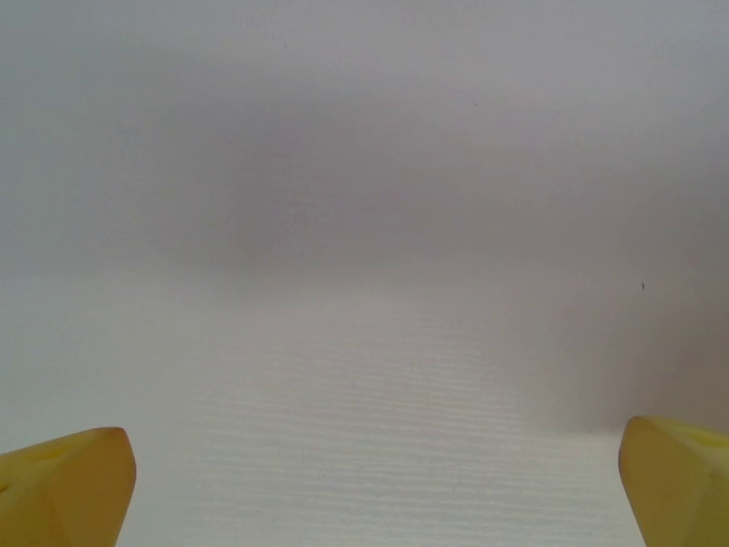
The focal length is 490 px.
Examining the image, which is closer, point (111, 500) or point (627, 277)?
point (111, 500)

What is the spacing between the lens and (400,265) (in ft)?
0.74

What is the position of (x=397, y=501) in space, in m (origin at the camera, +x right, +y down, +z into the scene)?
(0.014, 0.097, 0.209)

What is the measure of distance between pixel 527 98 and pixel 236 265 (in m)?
0.17

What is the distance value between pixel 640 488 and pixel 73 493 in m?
0.10

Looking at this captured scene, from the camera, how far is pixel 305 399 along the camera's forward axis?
21.0 centimetres

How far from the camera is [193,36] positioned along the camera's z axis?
0.752 ft

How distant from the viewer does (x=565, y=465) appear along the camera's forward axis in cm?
22.2

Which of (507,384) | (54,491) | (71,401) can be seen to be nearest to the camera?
(54,491)

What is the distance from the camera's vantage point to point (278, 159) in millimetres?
226

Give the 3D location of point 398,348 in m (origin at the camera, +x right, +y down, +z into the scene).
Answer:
(0.015, 0.033, 0.219)

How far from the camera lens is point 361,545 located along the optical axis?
204 mm

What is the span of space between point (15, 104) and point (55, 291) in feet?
0.28

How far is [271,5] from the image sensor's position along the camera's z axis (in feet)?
0.78

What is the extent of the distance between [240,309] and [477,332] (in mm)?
107

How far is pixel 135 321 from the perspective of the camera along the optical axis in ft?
0.67

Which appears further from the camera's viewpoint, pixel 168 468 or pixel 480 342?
pixel 480 342

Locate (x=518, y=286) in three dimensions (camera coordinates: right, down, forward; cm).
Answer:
(7.3, 0.6, 23.2)

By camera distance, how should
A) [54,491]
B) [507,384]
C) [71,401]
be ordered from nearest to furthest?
[54,491] → [71,401] → [507,384]

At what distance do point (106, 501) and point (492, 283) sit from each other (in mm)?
182

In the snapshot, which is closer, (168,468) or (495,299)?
(168,468)

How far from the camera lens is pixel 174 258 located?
0.694ft

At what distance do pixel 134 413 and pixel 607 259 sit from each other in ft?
0.74
